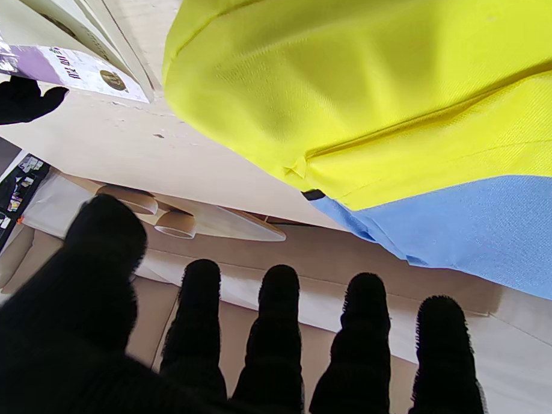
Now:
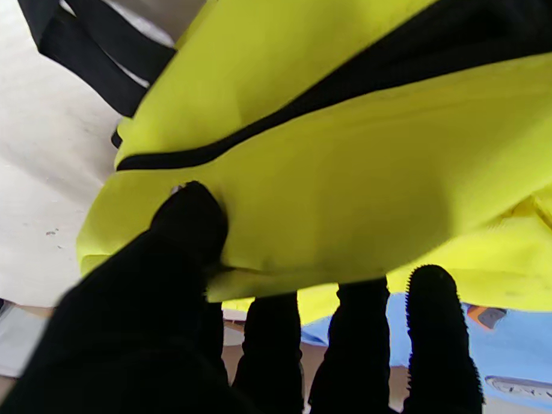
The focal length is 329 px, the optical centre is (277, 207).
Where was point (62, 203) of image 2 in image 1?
[126, 39]
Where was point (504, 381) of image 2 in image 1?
out of view
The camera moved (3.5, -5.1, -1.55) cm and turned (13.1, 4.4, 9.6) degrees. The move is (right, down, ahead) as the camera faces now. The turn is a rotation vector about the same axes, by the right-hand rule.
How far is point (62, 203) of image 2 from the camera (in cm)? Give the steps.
In image 1: (126, 39)
Lens distortion: small
With the camera's turn undone = (126, 39) rotated by (-13.1, -4.4, -9.6) degrees = (88, 148)
Shift in y = 148 − 203 = -55 px
Pixels from centre = 148 − 207 = -59 px
Depth = (focal length × move down − pixels from centre × move ahead) ÷ shift = (329 × (-5.1) − (-59) × (-1.55)) ÷ (-55) = (-1677.9 − 91.45) ÷ (-55) = -1769.35 ÷ (-55) = 32.2 cm
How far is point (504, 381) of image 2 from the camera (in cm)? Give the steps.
In image 1: out of view, so can't triangulate
Depth by eye ≈ 20.3 cm
